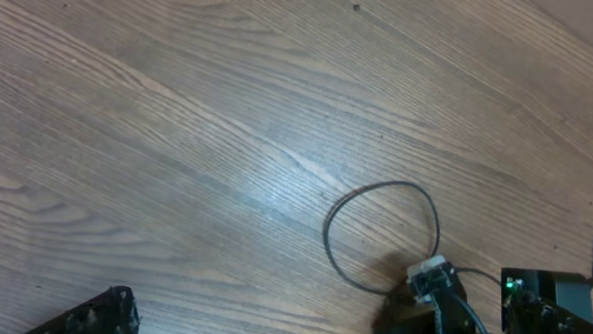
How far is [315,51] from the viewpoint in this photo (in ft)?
1.586

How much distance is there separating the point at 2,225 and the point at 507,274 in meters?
0.498

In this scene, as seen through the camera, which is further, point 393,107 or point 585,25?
point 585,25

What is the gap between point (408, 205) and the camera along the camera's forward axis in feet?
1.612

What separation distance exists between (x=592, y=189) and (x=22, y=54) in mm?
766

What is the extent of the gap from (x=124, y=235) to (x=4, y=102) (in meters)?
0.182

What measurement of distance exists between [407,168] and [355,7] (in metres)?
0.222

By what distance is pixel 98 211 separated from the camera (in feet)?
1.400

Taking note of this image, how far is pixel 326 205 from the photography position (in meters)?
0.472

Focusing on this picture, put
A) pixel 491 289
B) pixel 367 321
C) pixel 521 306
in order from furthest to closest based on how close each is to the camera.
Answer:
1. pixel 491 289
2. pixel 367 321
3. pixel 521 306

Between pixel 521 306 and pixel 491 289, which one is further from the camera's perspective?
pixel 491 289

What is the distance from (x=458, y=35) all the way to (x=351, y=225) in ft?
1.005

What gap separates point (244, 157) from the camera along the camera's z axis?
458 millimetres

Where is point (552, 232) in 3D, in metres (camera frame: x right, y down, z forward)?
(0.377, 0.096, 0.529)

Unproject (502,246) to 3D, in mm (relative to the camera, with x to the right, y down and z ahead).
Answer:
(291, 112, 512)

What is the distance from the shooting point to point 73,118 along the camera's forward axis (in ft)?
1.409

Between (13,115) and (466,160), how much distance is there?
21.16 inches

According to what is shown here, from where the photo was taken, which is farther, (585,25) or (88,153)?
(585,25)

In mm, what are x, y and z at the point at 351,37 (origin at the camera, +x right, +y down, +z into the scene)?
(72, -168, 494)

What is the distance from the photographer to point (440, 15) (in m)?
0.520

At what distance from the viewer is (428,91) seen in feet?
1.668

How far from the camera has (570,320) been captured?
0.071m

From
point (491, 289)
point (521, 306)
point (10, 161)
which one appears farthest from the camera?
point (491, 289)
